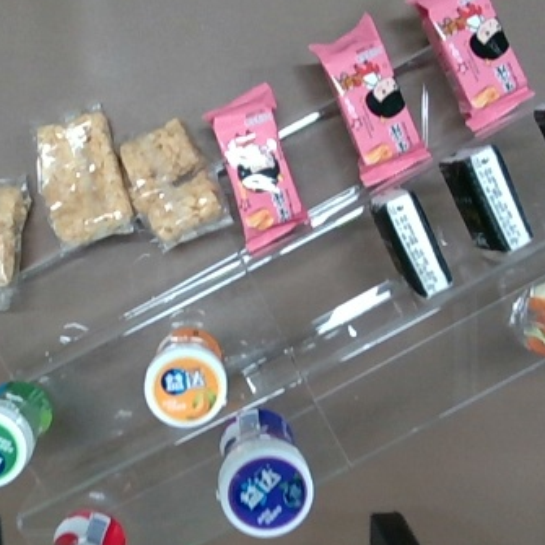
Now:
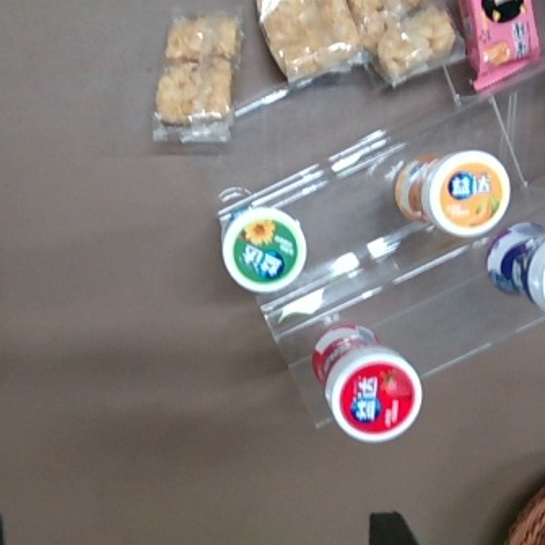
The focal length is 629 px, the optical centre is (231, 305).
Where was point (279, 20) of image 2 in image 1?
[56, 189]
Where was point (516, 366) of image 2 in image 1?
[335, 508]
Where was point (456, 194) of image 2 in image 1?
[170, 389]
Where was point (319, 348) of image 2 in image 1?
[52, 538]
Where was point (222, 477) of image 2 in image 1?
out of view
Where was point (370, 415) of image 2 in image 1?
out of view
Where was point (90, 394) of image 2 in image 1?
out of view
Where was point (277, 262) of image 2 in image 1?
out of view
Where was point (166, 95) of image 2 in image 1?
out of view
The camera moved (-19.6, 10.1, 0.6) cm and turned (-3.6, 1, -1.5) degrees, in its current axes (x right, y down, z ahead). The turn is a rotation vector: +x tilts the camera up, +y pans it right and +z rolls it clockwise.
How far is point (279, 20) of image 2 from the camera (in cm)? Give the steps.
Same point in image 1: (56, 189)
Lens distortion: small
Corrected for the turn = (56, 189) rotated by (3.6, -1, 1.5) degrees = (45, 142)
Parallax in x = 45 - 279 = -234 px
Pixels from centre = 45 - 231 = -186 px
Depth = (focal length * move right - pixels from centre * move ahead) / parallax = (629 * (-19.6) - (-186) * 0.6) / (-234) = (-12328.4 - (-111.6)) / (-234) = -12216.8 / (-234) = 52.2 cm
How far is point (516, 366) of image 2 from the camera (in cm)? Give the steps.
Same point in image 1: (335, 508)
Lens distortion: small
Corrected for the turn = (335, 508) rotated by (3.6, -1, 1.5) degrees = (317, 467)
Parallax in x = 317 - 516 = -199 px
Pixels from centre = 317 - 231 = 86 px
Depth = (focal length * move right - pixels from centre * move ahead) / parallax = (629 * (-19.6) - 86 * 0.6) / (-199) = (-12328.4 - 51.6) / (-199) = -12380 / (-199) = 62.2 cm
